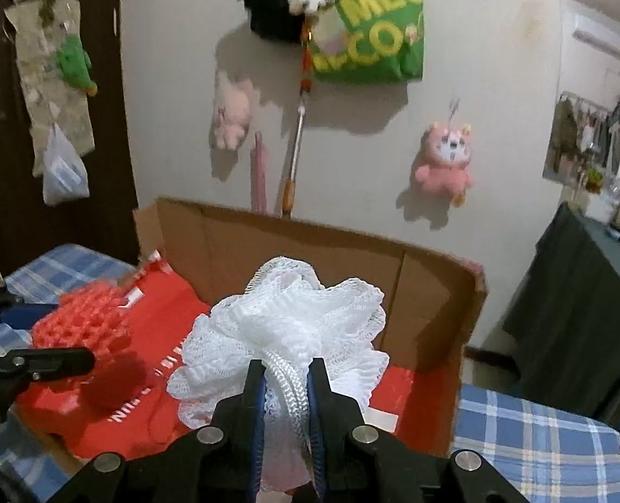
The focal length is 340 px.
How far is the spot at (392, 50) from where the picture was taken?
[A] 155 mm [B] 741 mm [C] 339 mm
[B] 741 mm

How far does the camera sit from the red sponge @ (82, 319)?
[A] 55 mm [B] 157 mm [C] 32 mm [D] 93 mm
[B] 157 mm

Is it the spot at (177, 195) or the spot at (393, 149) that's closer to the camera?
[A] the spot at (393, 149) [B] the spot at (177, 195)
[A] the spot at (393, 149)

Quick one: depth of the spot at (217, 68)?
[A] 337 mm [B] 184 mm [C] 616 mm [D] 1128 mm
[D] 1128 mm

